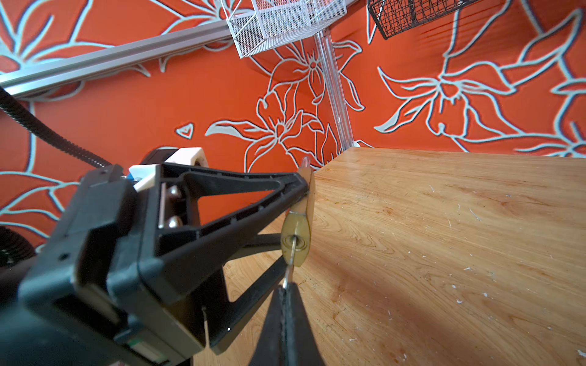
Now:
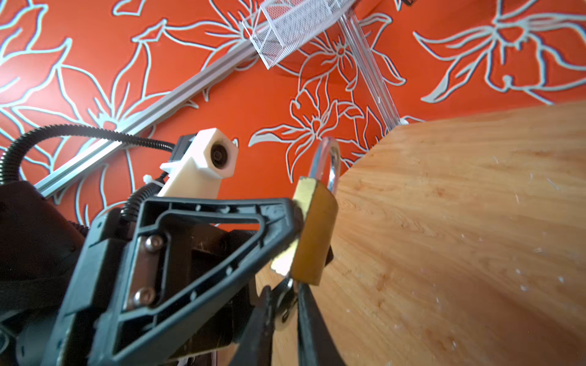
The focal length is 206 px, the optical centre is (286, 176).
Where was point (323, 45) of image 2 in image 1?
[297, 53]
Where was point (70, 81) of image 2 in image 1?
out of view
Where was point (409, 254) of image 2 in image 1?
[363, 266]
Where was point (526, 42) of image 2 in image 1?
[458, 99]
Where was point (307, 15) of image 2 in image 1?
[288, 18]
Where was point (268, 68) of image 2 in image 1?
[241, 57]
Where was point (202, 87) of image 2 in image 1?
[160, 54]
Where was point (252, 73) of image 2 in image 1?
[222, 57]
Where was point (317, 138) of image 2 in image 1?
[279, 142]
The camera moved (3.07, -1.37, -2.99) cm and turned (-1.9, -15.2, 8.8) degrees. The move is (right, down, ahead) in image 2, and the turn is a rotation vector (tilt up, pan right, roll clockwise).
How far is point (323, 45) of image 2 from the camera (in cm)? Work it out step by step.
Match in image 1: (297, 53)
Lens distortion: small, but non-square pixels can throw off triangulation
Depth by eye ~ 62.5 cm
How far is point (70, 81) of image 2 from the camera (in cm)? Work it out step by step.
Match in image 1: out of view, so can't triangulate
Depth by eye ~ 45.6 cm
